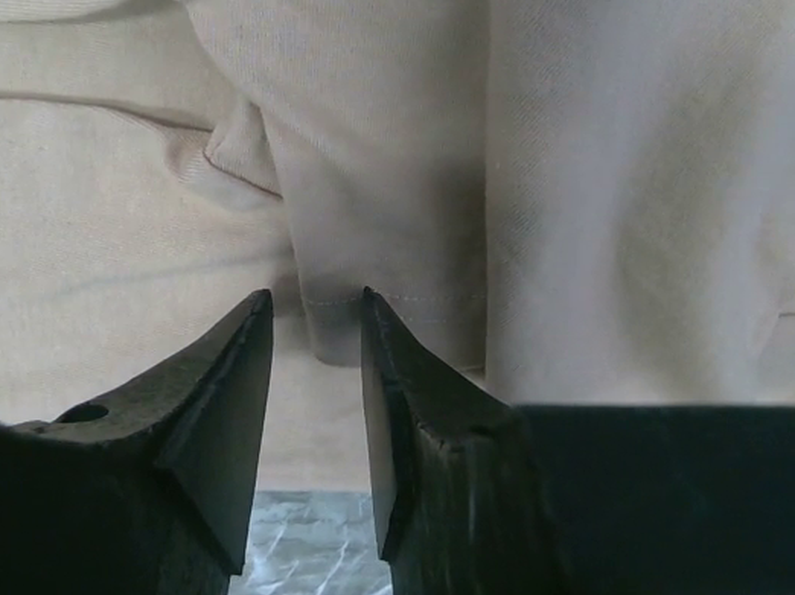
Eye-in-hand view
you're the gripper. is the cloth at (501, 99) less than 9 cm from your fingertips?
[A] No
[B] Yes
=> B
